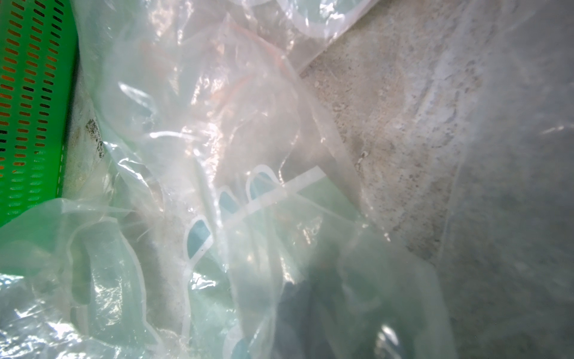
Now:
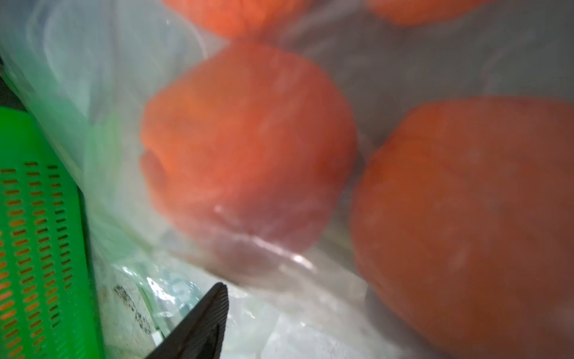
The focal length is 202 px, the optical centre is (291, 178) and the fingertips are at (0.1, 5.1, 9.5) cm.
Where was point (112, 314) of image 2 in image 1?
[79, 156]
